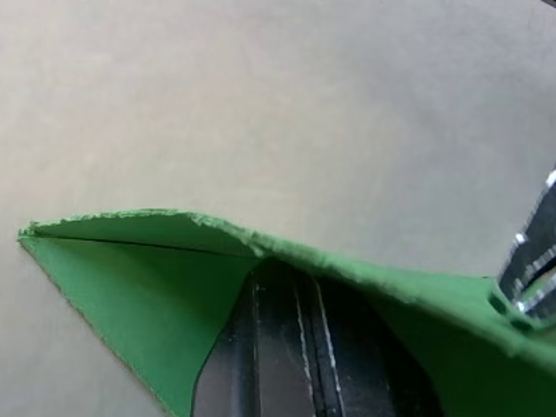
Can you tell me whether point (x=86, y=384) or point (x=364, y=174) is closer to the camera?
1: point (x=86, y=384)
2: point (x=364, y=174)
1: point (x=86, y=384)

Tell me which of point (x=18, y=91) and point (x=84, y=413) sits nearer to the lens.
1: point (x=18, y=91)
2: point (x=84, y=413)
2: point (x=84, y=413)

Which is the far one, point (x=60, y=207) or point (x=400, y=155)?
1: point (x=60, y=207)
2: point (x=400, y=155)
2: point (x=400, y=155)

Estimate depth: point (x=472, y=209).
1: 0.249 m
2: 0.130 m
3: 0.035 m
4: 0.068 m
2: 0.130 m

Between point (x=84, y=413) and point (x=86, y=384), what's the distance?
0.005 m

